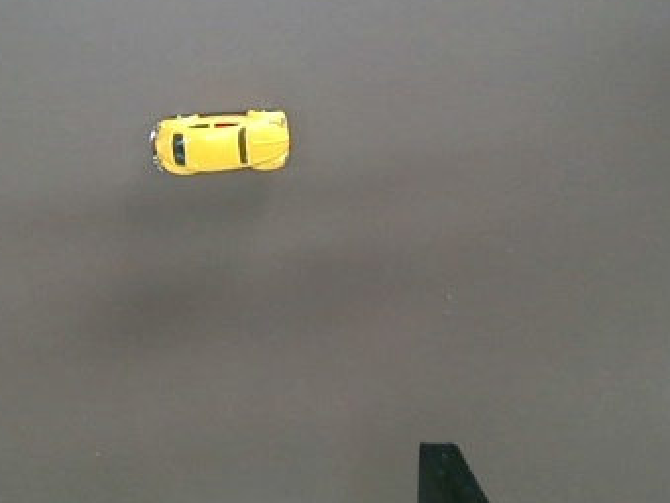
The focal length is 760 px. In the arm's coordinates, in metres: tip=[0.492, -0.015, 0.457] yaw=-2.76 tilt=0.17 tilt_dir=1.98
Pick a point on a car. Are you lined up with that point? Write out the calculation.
Car: at (221, 140)
Going straight down, the gripper lands at: (227, 98)
Gap right in the picture ≈ -0.004 m
Gap up in the picture ≈ -0.027 m
Picture right, in the arm's axes = (cos(yaw), sin(yaw)) = (cos(-2.76), sin(-2.76)) = (-0.928, -0.372)
Picture up, in the arm's axes = (-sin(yaw), cos(yaw)) = (0.372, -0.928)
Move = gap right × picture right + gap up × picture up = -0.004 × (-0.928, -0.372) + (-0.027) × (0.372, -0.928) = (-0.006, 0.027) m
Target = tip + move = (0.492, -0.015) + (-0.006, 0.027) = (0.486, 0.012) m
Length of the move = √((-0.006)² + 0.027²) = 0.028 m
Lined up (within 0.02 m)? 0.028 ≥ 0.02, so no
